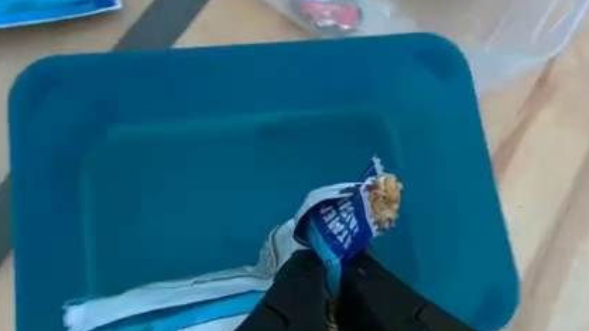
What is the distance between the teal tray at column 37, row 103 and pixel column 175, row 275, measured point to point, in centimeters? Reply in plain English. The distance of the teal tray at column 37, row 103 from pixel column 175, row 275 is about 9.9 cm.
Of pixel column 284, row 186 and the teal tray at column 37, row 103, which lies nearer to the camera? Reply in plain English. For pixel column 284, row 186 versus the teal tray at column 37, row 103, closer to the camera is the teal tray at column 37, row 103.
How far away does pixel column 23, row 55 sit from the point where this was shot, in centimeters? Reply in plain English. From the viewpoint of this photo, pixel column 23, row 55 is 24.1 cm away.
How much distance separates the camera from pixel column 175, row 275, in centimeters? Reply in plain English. The distance between the lens and pixel column 175, row 275 is 22.1 cm.
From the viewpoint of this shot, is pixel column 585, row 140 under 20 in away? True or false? true
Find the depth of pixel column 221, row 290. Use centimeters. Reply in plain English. Looking through the camera, pixel column 221, row 290 is about 13.1 cm away.
